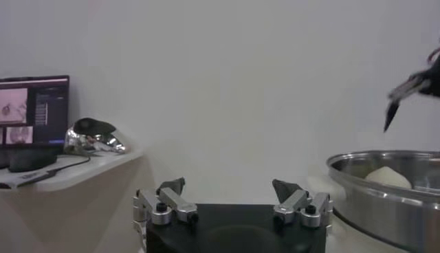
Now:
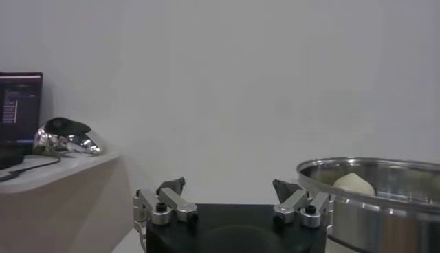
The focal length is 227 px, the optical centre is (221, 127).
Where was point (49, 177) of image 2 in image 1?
[82, 175]
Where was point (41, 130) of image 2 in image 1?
[70, 131]
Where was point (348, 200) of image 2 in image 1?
[385, 194]
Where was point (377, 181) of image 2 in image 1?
[413, 174]
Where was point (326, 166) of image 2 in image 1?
[358, 159]
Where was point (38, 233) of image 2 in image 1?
[71, 228]
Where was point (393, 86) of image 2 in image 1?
hidden
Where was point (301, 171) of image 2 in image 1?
[331, 165]
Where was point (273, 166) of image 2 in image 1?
[297, 160]
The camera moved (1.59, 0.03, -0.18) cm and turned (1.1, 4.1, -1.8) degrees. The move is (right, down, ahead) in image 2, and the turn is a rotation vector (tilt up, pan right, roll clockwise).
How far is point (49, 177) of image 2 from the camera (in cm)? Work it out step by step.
Match in image 1: (82, 175)
Lens distortion: small
With the camera's turn undone = (82, 175) rotated by (-1.1, -4.1, 1.8) degrees = (56, 177)
Parallax in x = 56 - 49 = 7 px, too small to triangulate
Estimated depth ≈ 46.6 cm
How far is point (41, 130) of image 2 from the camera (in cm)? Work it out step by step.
Match in image 1: (70, 131)
Lens distortion: small
With the camera's turn undone = (70, 131) rotated by (-1.1, -4.1, 1.8) degrees = (45, 130)
Parallax in x = 45 - 41 = 4 px, too small to triangulate
Estimated depth ≈ 67.6 cm
